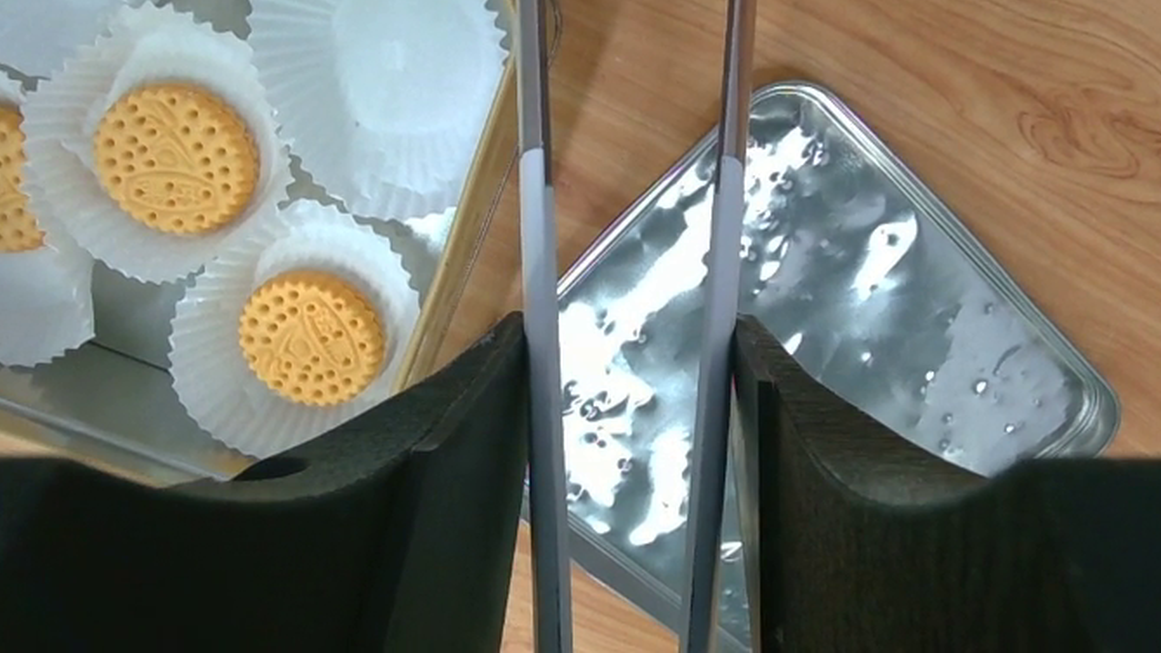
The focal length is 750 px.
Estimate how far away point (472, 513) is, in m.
0.10
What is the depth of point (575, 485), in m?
0.29
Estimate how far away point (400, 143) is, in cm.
23.6
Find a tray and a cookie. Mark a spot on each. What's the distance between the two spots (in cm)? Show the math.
Tray: pixel (877, 287), depth ≈ 26.2 cm
Cookie: pixel (309, 322), depth ≈ 24.8 cm
Difference in the image plane ≈ 19.3 cm
Depth difference = 26.2 − 24.8 = 1.4 cm
Distance = √(difference in the image plane² + depth difference²) = √(19.3² + 1.4²) = 19.4 cm
